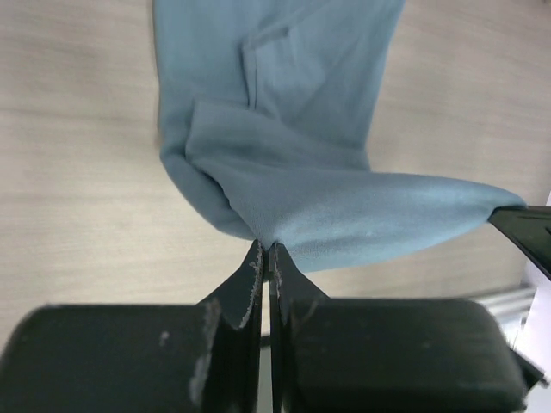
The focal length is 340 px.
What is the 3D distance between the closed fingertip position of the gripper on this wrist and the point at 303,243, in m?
0.039

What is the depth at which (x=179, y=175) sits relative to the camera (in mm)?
279

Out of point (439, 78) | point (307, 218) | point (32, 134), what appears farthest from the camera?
point (439, 78)

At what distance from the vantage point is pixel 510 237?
9.91 inches

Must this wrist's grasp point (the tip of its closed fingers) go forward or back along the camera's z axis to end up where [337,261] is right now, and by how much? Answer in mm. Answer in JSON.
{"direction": "forward", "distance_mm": 57}

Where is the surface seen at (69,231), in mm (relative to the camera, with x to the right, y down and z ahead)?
(-171, 19, 277)

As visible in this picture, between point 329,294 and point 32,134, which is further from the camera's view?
point 329,294

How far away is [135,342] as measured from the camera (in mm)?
32

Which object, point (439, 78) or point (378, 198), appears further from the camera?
point (439, 78)

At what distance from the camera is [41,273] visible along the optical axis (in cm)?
27.6

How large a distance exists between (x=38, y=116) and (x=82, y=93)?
0.035 m

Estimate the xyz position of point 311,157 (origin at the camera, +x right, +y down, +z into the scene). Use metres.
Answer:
(0.034, -0.050, 0.334)

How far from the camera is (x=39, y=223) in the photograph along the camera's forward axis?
266mm

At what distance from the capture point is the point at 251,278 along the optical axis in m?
0.099

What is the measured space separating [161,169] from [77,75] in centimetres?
9.4

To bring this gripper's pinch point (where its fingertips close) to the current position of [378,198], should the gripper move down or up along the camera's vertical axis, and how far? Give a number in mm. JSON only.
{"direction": "up", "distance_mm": 25}

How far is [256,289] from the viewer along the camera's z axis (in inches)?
3.60

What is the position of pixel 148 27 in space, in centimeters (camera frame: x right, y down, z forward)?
(-10.0, -14.2, 26.3)

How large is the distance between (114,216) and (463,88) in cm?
43.9

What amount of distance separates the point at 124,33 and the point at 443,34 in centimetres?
35.0

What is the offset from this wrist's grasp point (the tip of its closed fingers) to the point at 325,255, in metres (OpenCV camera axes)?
(0.032, 0.010, 0.049)

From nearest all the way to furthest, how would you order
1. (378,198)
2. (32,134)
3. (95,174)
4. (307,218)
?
(307,218) < (378,198) < (32,134) < (95,174)

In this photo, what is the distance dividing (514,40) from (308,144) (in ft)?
1.155

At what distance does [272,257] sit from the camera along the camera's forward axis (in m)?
0.122

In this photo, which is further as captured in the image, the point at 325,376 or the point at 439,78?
the point at 439,78

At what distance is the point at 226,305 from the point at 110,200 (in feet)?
0.802

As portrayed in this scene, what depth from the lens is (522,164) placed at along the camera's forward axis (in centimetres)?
54.0
